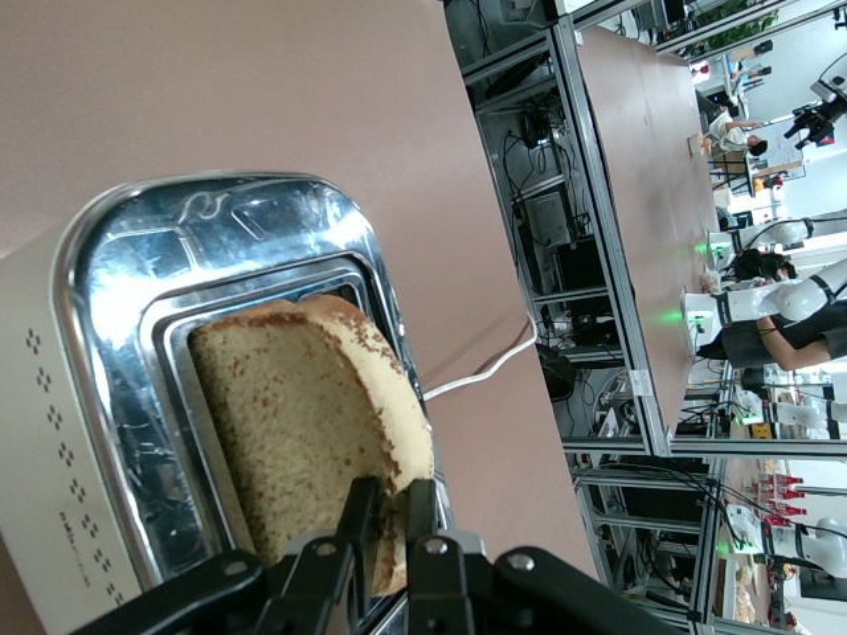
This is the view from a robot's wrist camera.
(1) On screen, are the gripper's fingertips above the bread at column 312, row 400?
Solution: no
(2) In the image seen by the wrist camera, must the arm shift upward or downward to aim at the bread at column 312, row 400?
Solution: up
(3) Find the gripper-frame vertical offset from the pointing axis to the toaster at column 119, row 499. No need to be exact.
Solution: 5 mm up
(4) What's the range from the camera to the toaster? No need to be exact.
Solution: 156 mm
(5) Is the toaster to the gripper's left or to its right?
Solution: left
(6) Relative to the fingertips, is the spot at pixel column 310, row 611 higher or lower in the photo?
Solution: lower
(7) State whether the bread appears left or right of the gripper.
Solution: left
